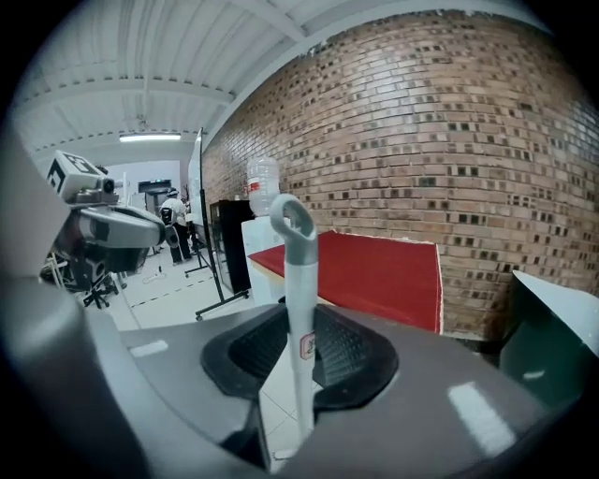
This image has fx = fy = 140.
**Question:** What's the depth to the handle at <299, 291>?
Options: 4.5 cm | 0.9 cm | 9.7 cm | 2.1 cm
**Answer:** 9.7 cm

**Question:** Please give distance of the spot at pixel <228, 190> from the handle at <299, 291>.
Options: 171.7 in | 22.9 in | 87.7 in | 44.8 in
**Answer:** 87.7 in

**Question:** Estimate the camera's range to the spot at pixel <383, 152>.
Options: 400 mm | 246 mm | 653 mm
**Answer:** 653 mm

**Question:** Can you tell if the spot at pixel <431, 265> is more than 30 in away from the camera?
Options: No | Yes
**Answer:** No

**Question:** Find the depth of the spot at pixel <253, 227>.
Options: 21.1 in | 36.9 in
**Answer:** 36.9 in

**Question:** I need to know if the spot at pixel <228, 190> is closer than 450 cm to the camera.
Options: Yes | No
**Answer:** Yes

